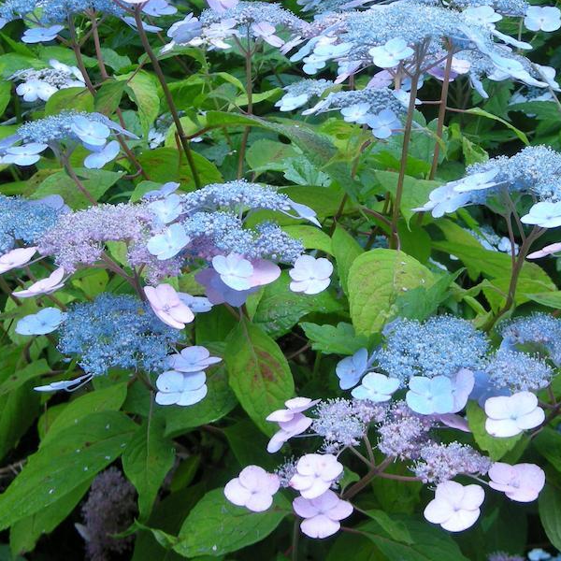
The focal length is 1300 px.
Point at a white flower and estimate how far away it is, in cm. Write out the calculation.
Location: (512, 414)
Opposite edges: (485, 420), (541, 408)
Apparent size = √((541 - 485)² + (420 - 408)²) = 57 px
Real size ≈ 2.7 cm
Depth = focal length · real size / apparent size = 1300 · 2.7 / 57 = 61.6 cm
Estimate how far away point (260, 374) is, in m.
0.67
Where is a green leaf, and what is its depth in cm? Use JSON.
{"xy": [55, 473], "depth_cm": 67.1}
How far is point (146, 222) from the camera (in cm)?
68.4
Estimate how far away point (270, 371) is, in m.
0.67
